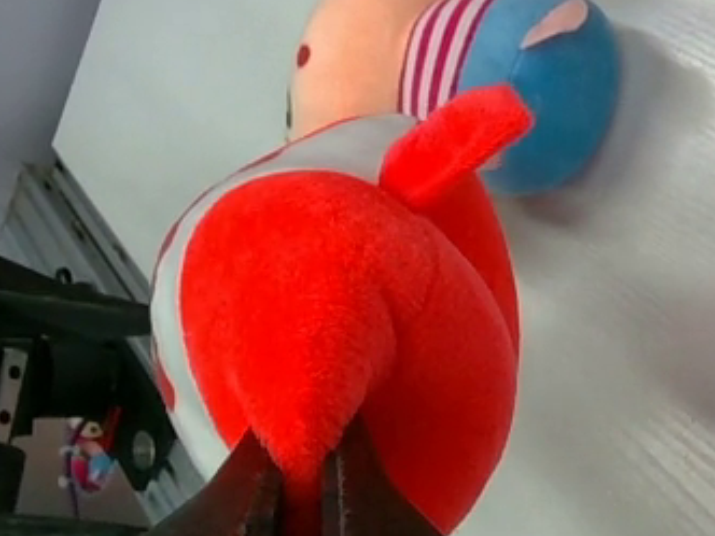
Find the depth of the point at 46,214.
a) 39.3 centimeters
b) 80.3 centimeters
b)
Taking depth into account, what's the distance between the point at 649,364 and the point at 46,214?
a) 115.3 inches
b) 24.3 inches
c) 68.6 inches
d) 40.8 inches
b)
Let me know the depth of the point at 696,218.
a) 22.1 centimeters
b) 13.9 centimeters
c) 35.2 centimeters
c)
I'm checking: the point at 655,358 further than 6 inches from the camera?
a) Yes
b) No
a)
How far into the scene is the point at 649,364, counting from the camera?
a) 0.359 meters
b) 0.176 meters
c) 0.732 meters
a)
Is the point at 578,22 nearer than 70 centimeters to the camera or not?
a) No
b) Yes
b)
